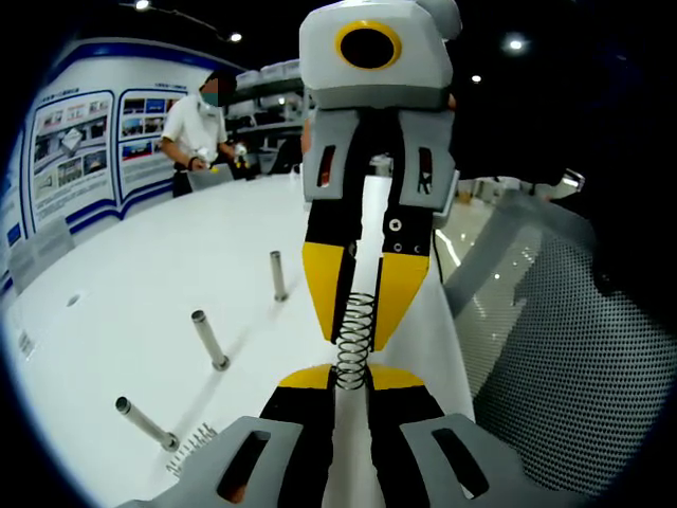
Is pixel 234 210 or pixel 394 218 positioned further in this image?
pixel 234 210

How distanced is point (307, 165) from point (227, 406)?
174mm

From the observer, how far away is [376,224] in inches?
19.90

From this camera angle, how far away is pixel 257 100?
2238 mm

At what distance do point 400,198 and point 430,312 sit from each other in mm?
180

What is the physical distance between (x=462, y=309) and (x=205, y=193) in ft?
3.946

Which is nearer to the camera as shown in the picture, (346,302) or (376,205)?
(346,302)

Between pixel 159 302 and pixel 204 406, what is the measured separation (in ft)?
0.585

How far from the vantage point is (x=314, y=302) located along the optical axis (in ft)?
0.337

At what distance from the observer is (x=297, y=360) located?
0.176 meters

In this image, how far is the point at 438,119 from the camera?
0.094 m

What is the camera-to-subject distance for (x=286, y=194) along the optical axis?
2.690ft

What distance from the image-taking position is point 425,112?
9.6 centimetres

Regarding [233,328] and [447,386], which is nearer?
[447,386]

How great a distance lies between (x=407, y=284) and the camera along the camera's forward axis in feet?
0.298

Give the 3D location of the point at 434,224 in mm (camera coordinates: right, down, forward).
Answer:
(42, -16, 98)

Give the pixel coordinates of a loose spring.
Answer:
[190, 443]

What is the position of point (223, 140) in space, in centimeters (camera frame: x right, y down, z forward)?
(-76.2, -75.4, 111.9)
